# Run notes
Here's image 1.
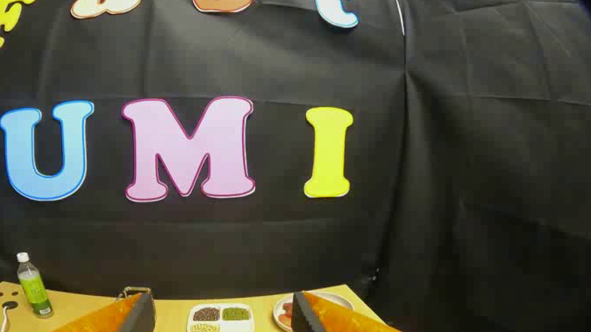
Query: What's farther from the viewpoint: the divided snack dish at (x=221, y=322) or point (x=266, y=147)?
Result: Point (x=266, y=147)
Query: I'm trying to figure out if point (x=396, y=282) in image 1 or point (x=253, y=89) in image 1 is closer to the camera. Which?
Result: Point (x=253, y=89) in image 1
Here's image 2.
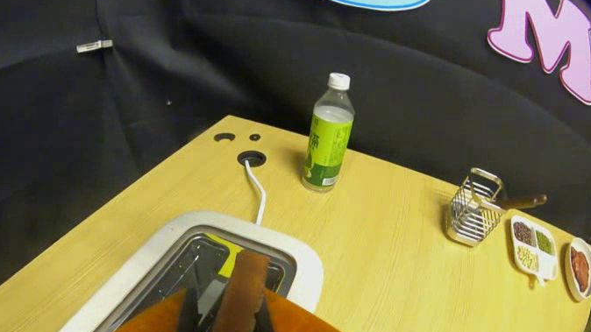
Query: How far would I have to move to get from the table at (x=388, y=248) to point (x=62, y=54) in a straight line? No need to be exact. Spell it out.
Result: Eighty-one centimetres
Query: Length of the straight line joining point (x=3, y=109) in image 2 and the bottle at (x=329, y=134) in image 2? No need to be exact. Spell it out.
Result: Sixty-six centimetres
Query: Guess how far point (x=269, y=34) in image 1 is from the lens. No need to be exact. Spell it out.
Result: Eighty-three centimetres
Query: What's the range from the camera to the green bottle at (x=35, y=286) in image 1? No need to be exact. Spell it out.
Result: Forty-three centimetres
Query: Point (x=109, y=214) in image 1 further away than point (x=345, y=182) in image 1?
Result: No
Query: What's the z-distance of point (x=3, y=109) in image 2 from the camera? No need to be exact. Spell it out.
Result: Thirty-five centimetres
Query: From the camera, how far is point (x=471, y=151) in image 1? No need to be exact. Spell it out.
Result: Eighty-two centimetres
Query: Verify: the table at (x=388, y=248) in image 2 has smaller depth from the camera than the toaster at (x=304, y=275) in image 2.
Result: No
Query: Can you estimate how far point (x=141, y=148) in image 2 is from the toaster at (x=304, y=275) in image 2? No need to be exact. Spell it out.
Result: Seventy-nine centimetres
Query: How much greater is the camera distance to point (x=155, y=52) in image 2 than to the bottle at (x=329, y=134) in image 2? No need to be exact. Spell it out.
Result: Twenty centimetres
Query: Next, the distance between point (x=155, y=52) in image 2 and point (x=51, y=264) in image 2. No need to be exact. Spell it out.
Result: Sixty-three centimetres
